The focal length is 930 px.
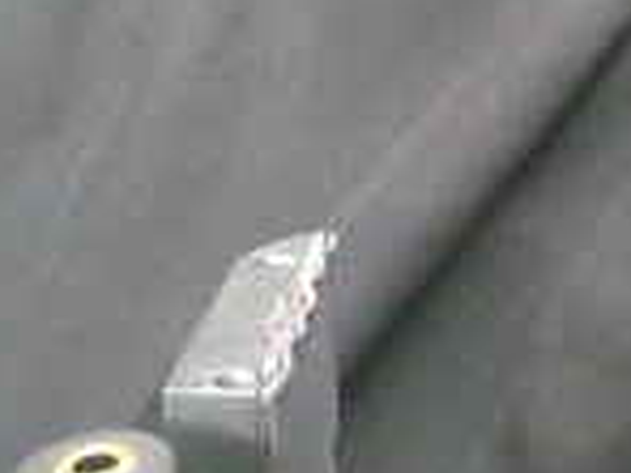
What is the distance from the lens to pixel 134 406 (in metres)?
0.159

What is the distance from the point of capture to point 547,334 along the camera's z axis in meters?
0.142

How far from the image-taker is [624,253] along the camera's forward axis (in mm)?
142

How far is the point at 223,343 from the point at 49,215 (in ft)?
0.381

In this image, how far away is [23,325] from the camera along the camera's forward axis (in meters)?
0.178

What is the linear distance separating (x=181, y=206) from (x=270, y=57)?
3.7cm

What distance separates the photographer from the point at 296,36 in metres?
0.194

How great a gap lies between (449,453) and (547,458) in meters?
0.014

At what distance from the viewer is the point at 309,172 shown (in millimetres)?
174

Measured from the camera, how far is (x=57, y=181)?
193 millimetres

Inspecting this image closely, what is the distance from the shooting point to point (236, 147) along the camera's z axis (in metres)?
0.183

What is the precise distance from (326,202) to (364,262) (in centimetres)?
1.9

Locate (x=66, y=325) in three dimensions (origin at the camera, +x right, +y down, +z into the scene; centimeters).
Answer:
(-4.4, 1.6, 17.5)

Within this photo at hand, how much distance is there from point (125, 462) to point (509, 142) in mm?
108

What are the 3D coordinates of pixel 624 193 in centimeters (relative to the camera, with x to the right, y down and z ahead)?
(5.2, -0.7, 15.1)

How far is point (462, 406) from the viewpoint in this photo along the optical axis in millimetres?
136

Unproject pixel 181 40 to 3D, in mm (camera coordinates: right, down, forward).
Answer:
(-28, -42, 203)

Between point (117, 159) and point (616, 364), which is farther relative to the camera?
point (117, 159)

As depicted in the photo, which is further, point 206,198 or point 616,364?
point 206,198
